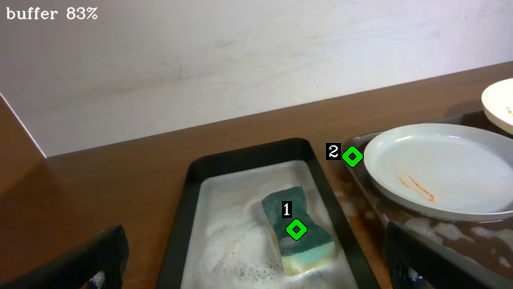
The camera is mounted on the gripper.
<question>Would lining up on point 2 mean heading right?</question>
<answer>Yes.</answer>
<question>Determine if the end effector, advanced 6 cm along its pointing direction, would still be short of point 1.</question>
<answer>Yes.</answer>
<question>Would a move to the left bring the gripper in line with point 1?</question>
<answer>No.</answer>
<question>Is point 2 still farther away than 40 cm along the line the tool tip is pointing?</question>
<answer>No.</answer>
